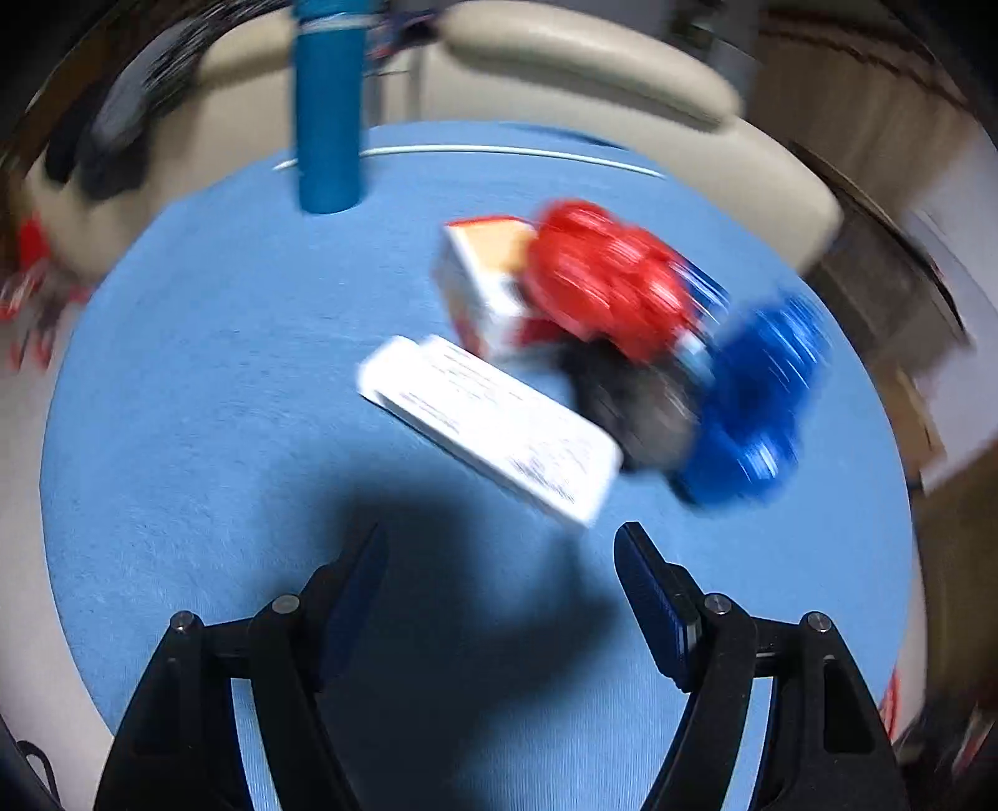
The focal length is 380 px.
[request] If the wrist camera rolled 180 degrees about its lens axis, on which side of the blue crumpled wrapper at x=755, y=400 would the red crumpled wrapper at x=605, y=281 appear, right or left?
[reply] right
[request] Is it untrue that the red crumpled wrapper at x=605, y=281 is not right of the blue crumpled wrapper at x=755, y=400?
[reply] no
